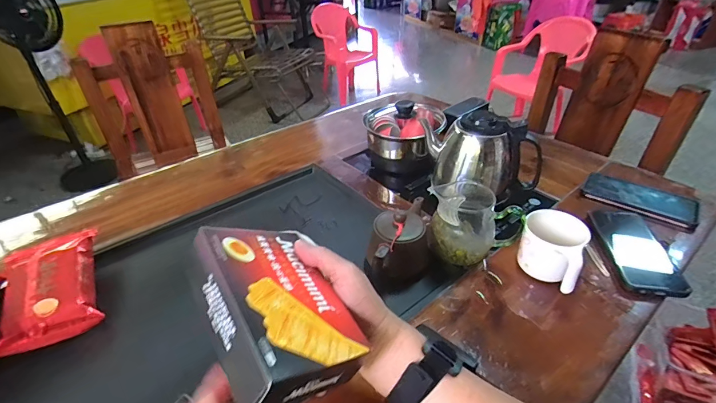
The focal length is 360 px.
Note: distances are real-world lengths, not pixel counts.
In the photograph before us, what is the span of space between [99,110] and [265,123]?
150.8cm

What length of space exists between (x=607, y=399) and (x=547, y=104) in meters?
0.934

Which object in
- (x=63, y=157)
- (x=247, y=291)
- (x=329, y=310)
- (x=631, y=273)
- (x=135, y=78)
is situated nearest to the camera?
(x=247, y=291)

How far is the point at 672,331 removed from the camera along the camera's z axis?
0.975 m

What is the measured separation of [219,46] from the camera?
8.466 feet

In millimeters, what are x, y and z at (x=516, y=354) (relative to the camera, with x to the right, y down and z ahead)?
(176, 170, 400)

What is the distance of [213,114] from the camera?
153.6 centimetres

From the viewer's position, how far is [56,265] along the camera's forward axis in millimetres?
483

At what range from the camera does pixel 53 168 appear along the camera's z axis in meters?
2.070

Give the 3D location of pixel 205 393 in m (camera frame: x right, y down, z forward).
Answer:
(-0.107, 0.134, 0.250)

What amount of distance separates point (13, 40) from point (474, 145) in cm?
209.0

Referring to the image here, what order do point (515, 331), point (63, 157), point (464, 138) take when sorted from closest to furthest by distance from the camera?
point (515, 331) → point (464, 138) → point (63, 157)

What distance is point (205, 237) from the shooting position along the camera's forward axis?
283mm

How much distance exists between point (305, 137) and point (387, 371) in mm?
630

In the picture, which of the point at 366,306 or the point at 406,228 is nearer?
the point at 366,306

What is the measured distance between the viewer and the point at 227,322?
246mm

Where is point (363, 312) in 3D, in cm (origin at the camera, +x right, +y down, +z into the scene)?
(0.5, 9.8, 31.6)

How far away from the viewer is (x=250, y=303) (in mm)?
253

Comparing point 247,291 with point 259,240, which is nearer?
point 247,291

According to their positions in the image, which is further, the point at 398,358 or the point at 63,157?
the point at 63,157

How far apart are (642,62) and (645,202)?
1.807ft

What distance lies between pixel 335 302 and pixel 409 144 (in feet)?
1.477

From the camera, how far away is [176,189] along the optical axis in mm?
681
